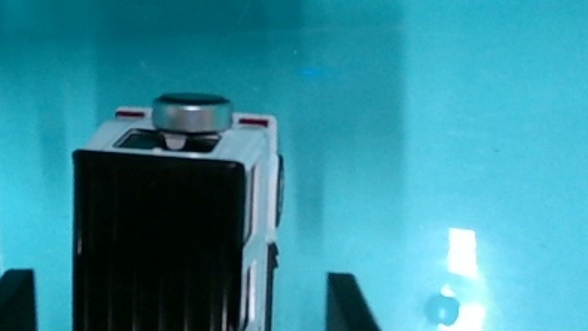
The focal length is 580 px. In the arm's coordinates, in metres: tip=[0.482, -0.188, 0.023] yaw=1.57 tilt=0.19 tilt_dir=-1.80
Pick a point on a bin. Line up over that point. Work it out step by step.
Bin: at (489, 21)
Going straight down, the gripper lands at: (184, 292)
Offset right in the image ≈ 0.087 m
Offset up in the image ≈ 0.076 m
Image right, in the arm's axes = (cos(yaw), sin(yaw)) = (cos(1.57), sin(1.57)) = (0.001, 1.000)
Image up, in the arm's axes = (-sin(yaw), cos(yaw)) = (-1.000, 0.001)
Move = offset right × image right + offset up × image up = 0.087 × (0.001, 1.000) + 0.076 × (-1.000, 0.001) = (-0.076, 0.087) m
Goal = tip + move = (0.482, -0.188) + (-0.076, 0.087) = (0.406, -0.101) m
Length of the move = √((-0.076)² + 0.087²) = 0.116 m
Lined up before moving (within 0.02 m)? 0.116 ≥ 0.02, so no
